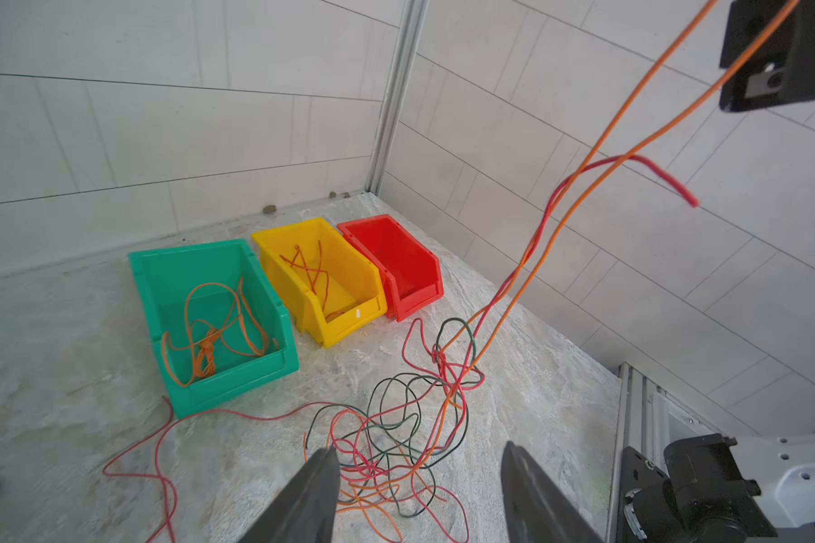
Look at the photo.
- If only the left half of the picture were kept, would the green bin at pixel (234, 385) be cropped out?
a. no b. yes
- a
- To group a napkin with the green bin at pixel (234, 385), which side of the photo, left or right, should it be placed on?
a. left b. right
- a
